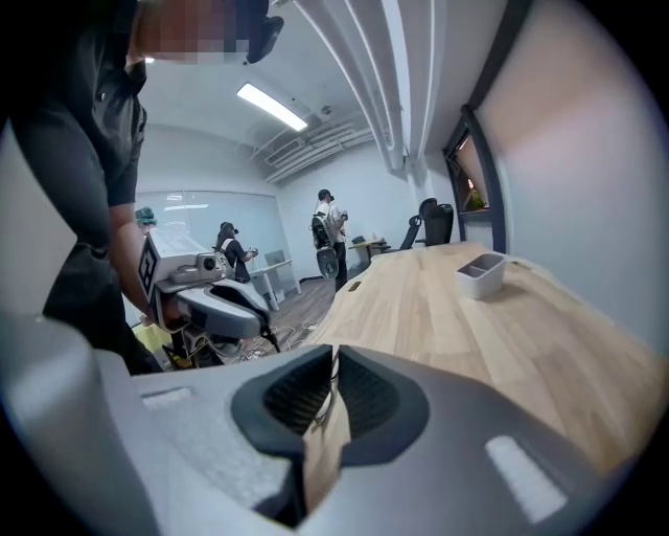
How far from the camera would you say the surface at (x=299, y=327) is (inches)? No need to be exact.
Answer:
around 80in
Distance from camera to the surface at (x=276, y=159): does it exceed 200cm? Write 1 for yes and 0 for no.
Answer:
1
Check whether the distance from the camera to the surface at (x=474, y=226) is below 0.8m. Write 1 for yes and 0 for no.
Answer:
0
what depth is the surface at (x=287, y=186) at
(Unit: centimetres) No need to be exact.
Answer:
around 373cm
